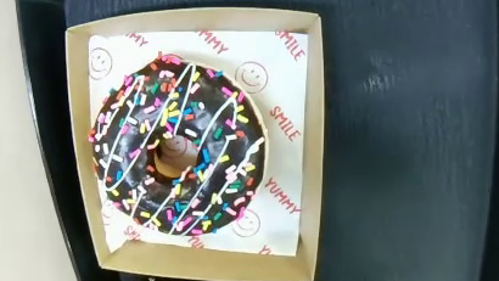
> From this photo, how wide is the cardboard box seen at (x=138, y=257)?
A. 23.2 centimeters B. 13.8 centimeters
B. 13.8 centimeters
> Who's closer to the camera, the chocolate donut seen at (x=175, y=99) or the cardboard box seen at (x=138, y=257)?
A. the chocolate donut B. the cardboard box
A. the chocolate donut
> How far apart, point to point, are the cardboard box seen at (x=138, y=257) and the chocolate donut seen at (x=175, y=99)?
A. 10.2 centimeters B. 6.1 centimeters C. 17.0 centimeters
A. 10.2 centimeters
